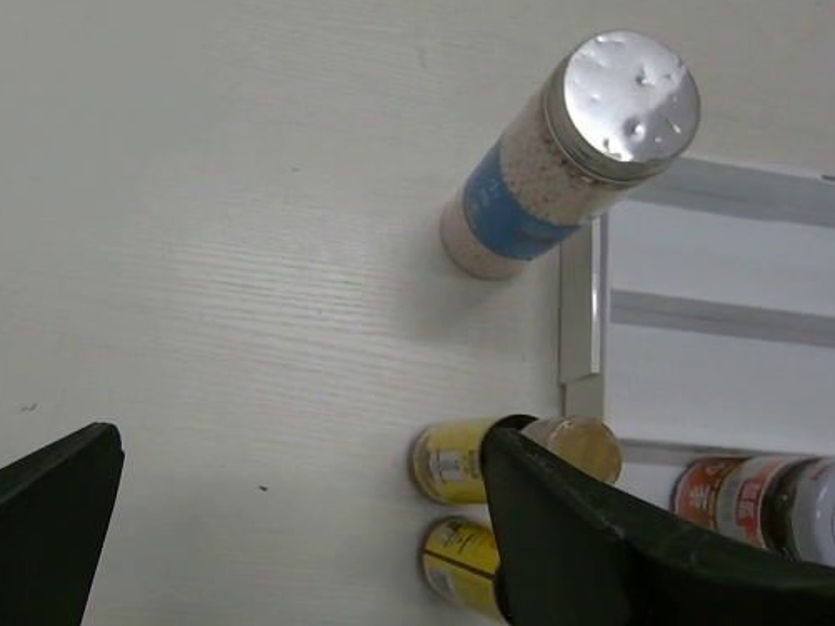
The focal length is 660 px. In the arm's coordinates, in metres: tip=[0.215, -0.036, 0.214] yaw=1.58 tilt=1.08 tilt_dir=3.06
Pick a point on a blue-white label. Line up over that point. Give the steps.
Blue-white label: at (510, 232)
Going straight down, the gripper lands at: (250, 470)
Gap right in the image ≈ 0.121 m
Gap up in the image ≈ 0.114 m
Image right, in the arm's axes = (cos(yaw), sin(yaw)) = (cos(1.58), sin(1.58)) = (-0.009, 1.000)
Image up, in the arm's axes = (-sin(yaw), cos(yaw)) = (-1.000, -0.009)
Move = gap right × image right + gap up × image up = 0.121 × (-0.009, 1.000) + 0.114 × (-1.000, -0.009) = (-0.115, 0.120) m
New position = tip + move = (0.215, -0.036) + (-0.115, 0.120) = (0.100, 0.084) m
Distance to move = √((-0.115)² + 0.120²) = 0.166 m
Lined up before the move (within 0.02 m)? 0.166 ≥ 0.02, so no
